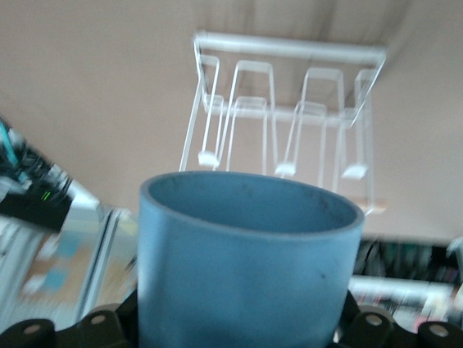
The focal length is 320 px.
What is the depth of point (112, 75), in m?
0.453
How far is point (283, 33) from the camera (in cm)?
36.5
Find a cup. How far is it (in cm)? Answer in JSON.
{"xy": [247, 254], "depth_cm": 7.9}
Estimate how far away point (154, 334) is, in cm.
9.4
